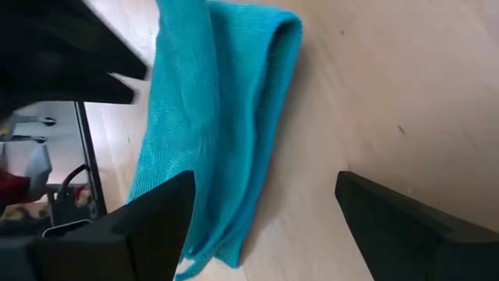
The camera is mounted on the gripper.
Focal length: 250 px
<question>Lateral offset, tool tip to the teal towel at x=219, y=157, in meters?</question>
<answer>left by 0.025m</answer>
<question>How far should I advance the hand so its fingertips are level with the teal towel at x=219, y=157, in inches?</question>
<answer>approximately 0.7in</answer>
